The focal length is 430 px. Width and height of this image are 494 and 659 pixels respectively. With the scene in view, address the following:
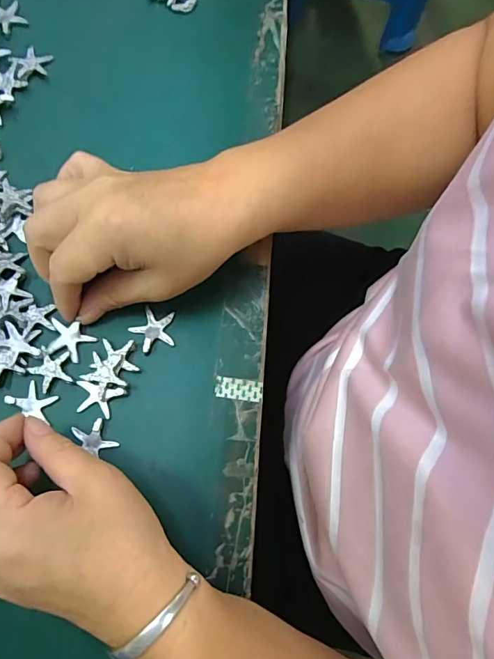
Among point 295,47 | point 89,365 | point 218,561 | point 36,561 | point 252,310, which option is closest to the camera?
point 36,561

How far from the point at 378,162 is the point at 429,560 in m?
0.209

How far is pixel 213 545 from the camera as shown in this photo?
0.759 ft

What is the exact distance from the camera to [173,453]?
0.802 ft

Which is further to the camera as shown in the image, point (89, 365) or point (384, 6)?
point (384, 6)

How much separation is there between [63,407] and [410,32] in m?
1.385

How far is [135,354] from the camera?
0.851 feet

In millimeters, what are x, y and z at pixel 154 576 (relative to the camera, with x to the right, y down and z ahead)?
(-40, 105, 168)

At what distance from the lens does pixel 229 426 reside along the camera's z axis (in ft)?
0.833

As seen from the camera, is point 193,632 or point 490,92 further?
point 490,92

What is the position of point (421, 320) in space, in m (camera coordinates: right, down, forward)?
(0.080, -0.001, 0.219)

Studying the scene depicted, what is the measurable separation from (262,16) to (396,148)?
0.163m

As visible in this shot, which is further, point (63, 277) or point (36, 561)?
point (63, 277)

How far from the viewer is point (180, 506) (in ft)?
0.767

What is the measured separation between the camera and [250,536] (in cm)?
23.7

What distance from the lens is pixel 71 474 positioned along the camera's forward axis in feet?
0.602

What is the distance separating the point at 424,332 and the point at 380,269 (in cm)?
18.4

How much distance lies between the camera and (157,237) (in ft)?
0.718

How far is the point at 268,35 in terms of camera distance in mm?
348

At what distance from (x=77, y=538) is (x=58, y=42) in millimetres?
341

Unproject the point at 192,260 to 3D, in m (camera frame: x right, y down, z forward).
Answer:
(-0.031, -0.034, 0.233)

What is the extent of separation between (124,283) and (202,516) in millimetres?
139

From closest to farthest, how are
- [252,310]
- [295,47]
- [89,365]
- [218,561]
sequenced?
1. [218,561]
2. [89,365]
3. [252,310]
4. [295,47]
